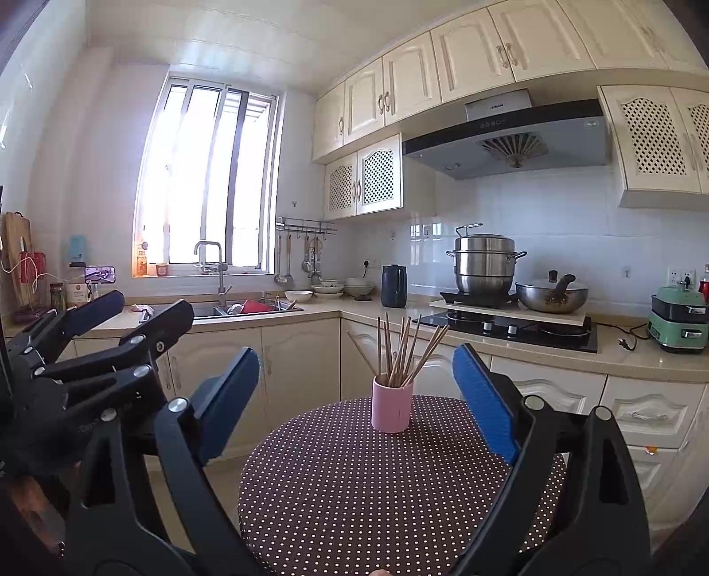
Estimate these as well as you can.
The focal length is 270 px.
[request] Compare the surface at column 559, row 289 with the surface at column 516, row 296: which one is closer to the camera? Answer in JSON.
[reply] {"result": "surface at column 559, row 289"}
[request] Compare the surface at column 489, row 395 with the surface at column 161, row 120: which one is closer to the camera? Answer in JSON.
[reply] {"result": "surface at column 489, row 395"}
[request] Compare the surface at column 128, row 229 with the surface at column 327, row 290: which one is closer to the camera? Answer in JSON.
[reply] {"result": "surface at column 128, row 229"}
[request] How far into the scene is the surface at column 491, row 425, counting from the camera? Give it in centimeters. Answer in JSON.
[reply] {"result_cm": 7.3}
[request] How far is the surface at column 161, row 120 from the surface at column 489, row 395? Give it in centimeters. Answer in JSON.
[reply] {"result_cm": 199.2}
